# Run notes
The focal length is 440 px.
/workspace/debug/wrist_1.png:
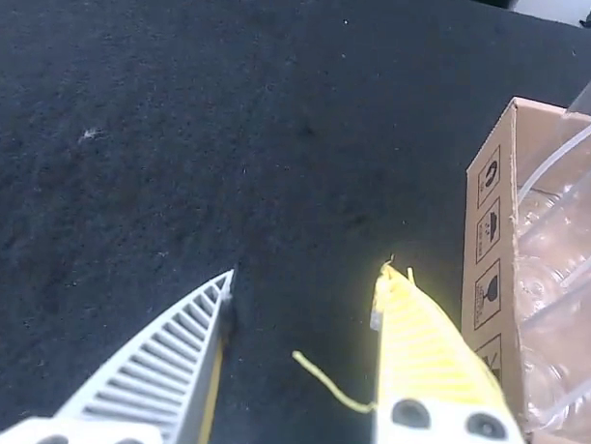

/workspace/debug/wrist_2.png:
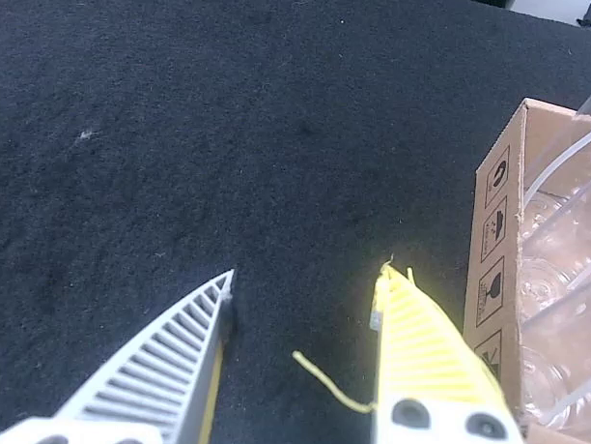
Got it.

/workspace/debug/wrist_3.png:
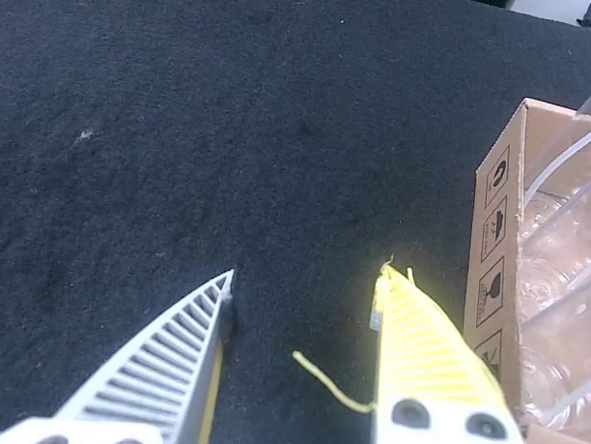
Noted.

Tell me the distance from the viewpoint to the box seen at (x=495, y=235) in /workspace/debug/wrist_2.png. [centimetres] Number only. 19.0
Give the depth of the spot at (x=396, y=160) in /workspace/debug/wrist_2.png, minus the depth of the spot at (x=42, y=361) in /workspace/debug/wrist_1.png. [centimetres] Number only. 7.9
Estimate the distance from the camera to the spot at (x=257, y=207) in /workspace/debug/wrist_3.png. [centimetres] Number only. 22.1
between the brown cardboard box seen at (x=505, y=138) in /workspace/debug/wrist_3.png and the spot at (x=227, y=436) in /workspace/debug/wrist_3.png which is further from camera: brown cardboard box seen at (x=505, y=138) in /workspace/debug/wrist_3.png
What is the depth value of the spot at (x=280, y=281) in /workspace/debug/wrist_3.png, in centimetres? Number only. 20.0
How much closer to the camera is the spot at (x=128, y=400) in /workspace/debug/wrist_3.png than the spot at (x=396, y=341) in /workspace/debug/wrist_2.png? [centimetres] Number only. 2.6
